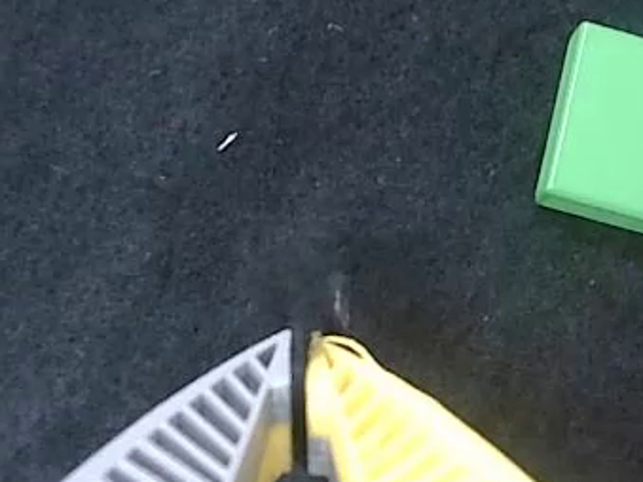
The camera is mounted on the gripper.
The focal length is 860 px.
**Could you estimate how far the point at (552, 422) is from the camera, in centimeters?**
15.1cm

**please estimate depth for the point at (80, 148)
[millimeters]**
161mm

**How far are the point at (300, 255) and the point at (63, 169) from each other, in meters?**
0.046m

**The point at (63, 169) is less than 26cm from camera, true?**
yes

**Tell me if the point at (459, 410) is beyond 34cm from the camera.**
no

